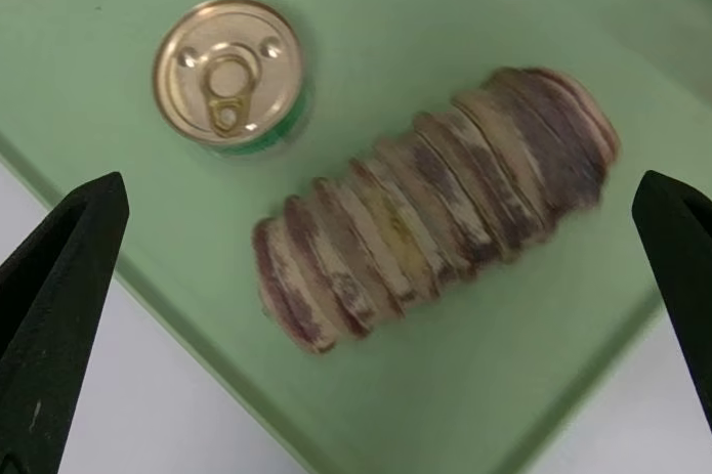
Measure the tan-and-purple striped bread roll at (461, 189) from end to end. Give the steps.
True size ~ 15.2 cm
Edge pixels: (266, 314), (597, 104)
Size in pixels = sqrt((597 - 266)**2 + (314 - 104)**2) = 392 px
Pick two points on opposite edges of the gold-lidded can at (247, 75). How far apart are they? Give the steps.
True size ~ 6.4 cm
Edge pixels: (153, 78), (301, 74)
Size in pixels = sqrt((301 - 153)**2 + (78 - 74)**2) = 148 px
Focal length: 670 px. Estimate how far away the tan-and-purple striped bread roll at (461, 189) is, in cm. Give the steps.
Distance = focal length * true size / size in pixels = 670 * 15.2 / 392 = 26.0 cm
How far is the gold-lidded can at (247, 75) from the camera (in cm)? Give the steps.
Distance = focal length * true size / size in pixels = 670 * 6.4 / 148 = 29.0 cm
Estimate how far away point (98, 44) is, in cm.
33.2
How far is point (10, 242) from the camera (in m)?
0.320
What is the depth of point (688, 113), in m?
0.283
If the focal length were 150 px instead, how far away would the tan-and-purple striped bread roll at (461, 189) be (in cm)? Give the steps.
Distance = focal length * true size / size in pixels = 150 * 15.2 / 392 = 5.8 cm
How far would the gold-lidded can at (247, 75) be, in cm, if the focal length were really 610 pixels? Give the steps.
Distance = focal length * true size / size in pixels = 610 * 6.4 / 148 = 26.4 cm
